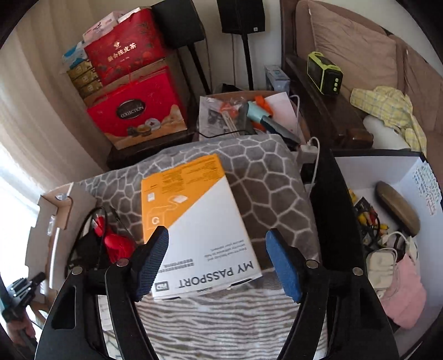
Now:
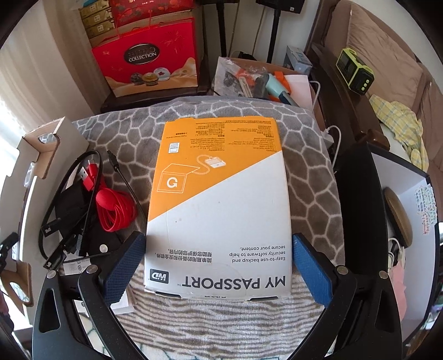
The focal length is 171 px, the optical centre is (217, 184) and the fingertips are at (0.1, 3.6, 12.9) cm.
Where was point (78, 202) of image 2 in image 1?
[93, 245]
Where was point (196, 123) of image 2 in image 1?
[162, 176]
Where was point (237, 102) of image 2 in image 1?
[208, 146]
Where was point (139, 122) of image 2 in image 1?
[132, 179]
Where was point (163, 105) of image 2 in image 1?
[149, 160]
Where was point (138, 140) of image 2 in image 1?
[132, 194]
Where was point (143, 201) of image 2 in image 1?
[139, 240]
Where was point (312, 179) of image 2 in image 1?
[274, 202]
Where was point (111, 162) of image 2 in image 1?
[113, 214]
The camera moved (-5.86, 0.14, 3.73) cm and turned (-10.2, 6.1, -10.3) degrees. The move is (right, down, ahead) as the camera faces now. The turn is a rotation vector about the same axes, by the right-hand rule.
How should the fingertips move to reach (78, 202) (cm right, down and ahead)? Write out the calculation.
Same point in image 1: (93, 245)
Lens distortion: too large to triangulate
Estimated depth ≈ 13.5 cm
Right of the camera ≈ -14.5 cm
Down from the camera ≈ 1.9 cm
From the fingertips = (right, down, depth) - fingertips = (-14.5, 1.9, 13.5) - (0.1, 3.6, 12.9) = (-14.6, -1.7, 0.6) cm
Is that point where the fingertips would close? no
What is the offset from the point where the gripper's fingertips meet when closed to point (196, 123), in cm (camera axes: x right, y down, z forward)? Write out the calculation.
Same point in image 1: (162, 176)
Lens distortion: small
With the camera's turn undone = (162, 176) rotated by (10.2, -6.1, 10.3) degrees = (144, 132)
Shift in x = 144 - 196 = -52 px
Pixels from centre = 144 - 217 = -73 px
Depth = (focal length × move right - pixels from centre × move ahead) / shift = (171 × (-5.86) - (-73) × 3.73) / (-52) = (-1002.06 - (-272.29)) / (-52) = -729.77 / (-52) = 14.0 cm
Right of the camera ≈ -1.8 cm
Down from the camera ≈ -5.2 cm
From the fingertips = (right, down, depth) - fingertips = (-1.8, -5.2, 14.0) - (0.1, 3.6, 12.9) = (-1.9, -8.8, 1.1) cm
Is that point where the fingertips would close? no
